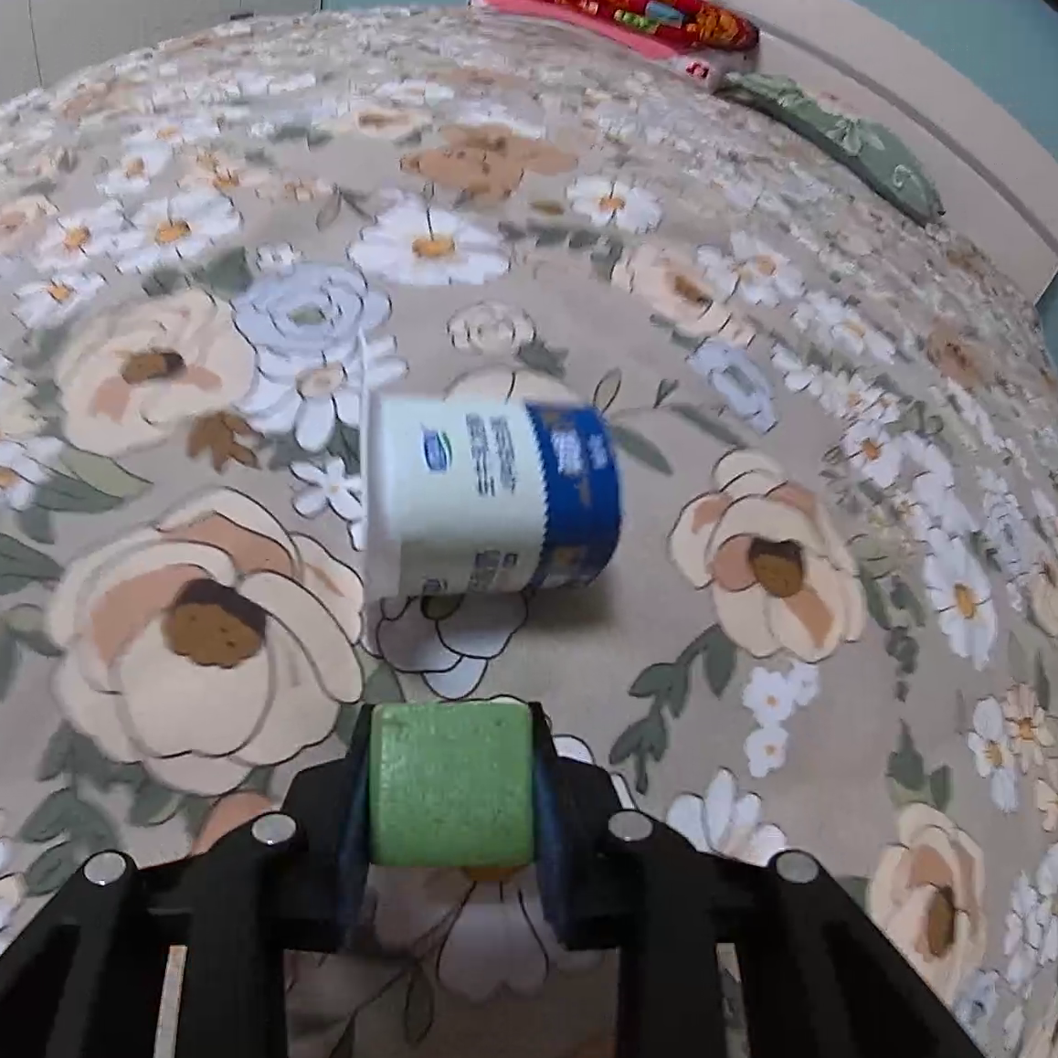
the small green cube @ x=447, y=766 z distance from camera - 9.3 centimetres.
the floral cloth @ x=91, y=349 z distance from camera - 18.2 centimetres.
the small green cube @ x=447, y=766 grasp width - 2.8 centimetres.
